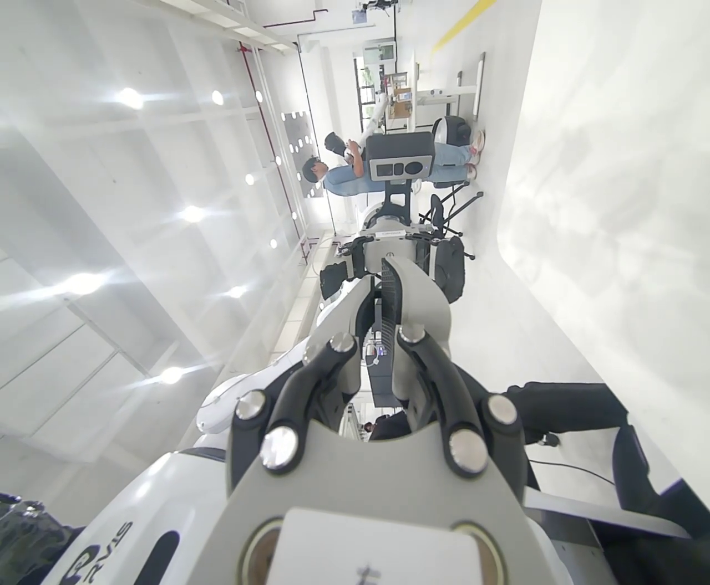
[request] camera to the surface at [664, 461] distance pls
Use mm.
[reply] 461 mm
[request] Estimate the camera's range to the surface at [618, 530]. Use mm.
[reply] 421 mm
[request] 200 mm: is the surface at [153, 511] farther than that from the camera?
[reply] yes
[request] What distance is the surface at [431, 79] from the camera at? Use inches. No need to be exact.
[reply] 147 in
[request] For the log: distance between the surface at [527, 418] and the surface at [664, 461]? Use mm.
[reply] 228 mm
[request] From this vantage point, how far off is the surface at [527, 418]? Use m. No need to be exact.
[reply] 0.62 m
